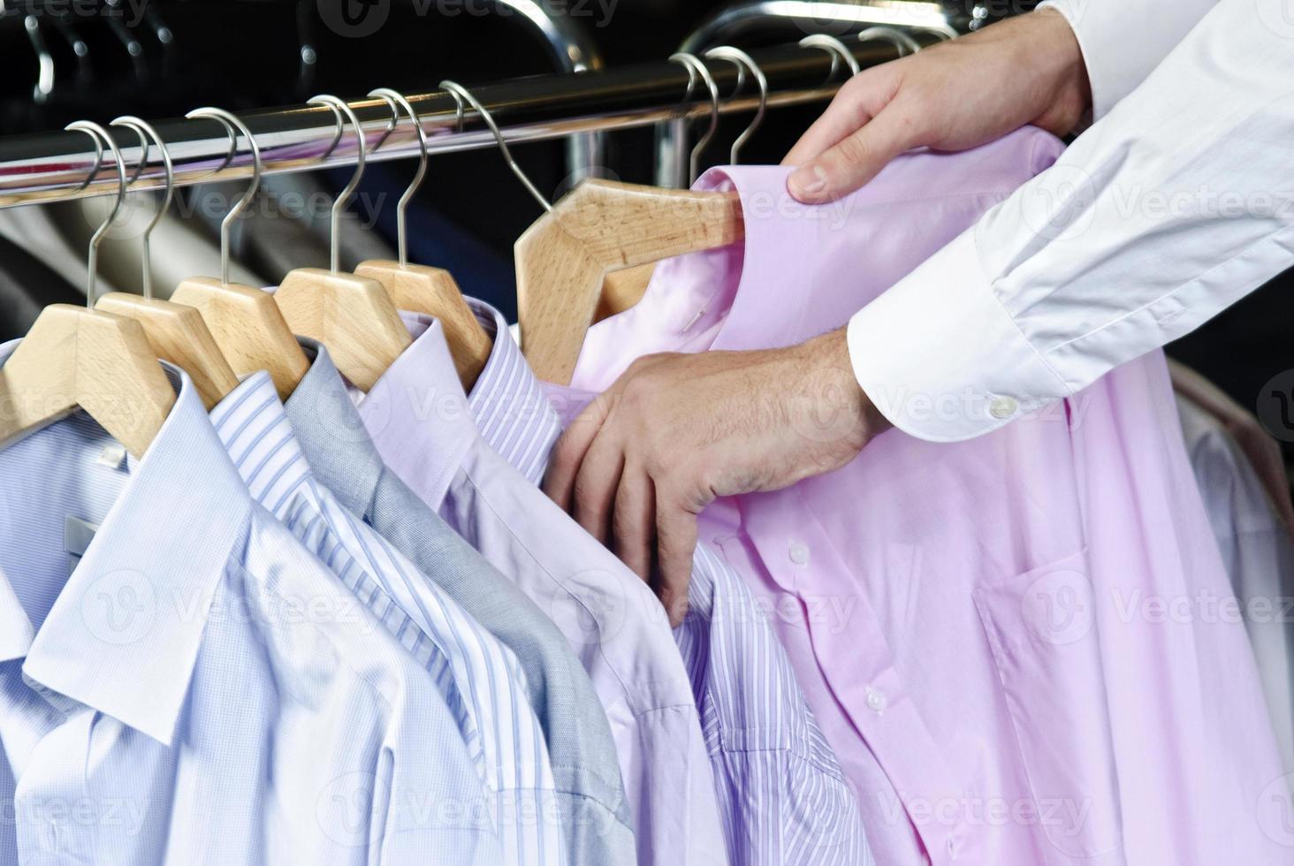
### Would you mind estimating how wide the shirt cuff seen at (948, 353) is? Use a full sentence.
The shirt cuff seen at (948, 353) measures 10.3 centimeters across.

